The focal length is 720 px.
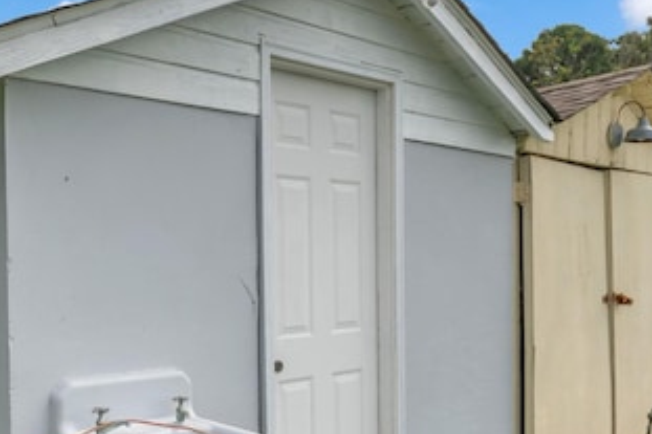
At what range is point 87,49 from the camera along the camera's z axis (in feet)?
8.49

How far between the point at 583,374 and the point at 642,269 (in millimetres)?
1203

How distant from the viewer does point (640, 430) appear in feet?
19.8

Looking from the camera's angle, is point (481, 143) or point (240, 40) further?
point (481, 143)

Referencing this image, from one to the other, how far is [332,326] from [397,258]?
1.78 ft

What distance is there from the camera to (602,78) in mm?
5881

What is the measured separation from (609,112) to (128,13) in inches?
161

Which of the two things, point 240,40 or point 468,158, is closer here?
point 240,40

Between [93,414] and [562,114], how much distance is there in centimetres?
393

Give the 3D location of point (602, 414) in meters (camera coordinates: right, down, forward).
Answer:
(2.00, 1.46, 5.58)

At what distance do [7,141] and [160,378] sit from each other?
3.57ft

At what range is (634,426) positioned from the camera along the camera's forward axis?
19.5 feet

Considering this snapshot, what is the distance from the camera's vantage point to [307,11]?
12.0ft

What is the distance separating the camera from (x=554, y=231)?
16.9ft

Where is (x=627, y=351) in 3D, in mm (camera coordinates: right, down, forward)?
(2277, 1045, 5873)

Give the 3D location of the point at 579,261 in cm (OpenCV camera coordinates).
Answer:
(175, 32, 539)

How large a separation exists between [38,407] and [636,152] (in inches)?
201

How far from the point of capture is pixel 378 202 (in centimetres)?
409

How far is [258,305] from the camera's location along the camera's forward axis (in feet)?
10.8

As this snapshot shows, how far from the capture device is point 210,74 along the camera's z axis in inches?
125
